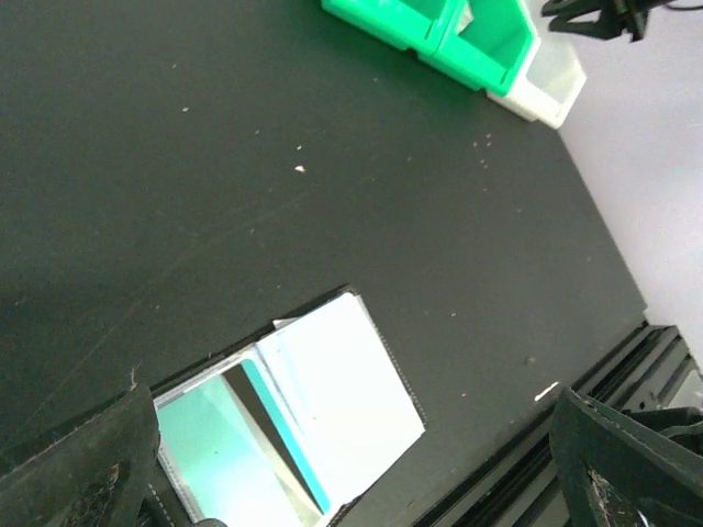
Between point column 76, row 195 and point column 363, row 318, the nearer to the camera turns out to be point column 76, row 195.
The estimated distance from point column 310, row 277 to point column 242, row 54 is 0.17 metres.
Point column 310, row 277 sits 0.27 metres from the camera.
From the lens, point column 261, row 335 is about 0.23 metres away.
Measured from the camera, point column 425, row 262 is 0.34 metres away.
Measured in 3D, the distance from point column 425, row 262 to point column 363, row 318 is 0.10 metres.
